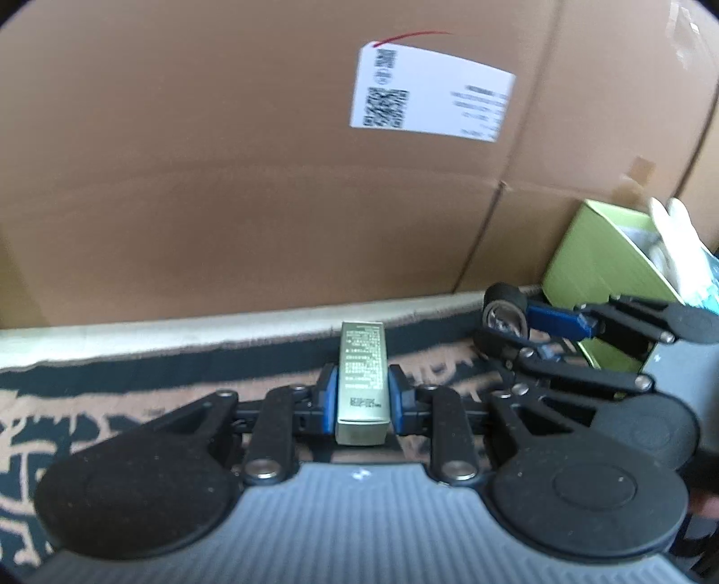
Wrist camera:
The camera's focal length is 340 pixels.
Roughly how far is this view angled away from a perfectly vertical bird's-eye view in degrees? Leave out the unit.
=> 50
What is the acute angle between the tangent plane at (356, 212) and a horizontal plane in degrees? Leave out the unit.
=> 87
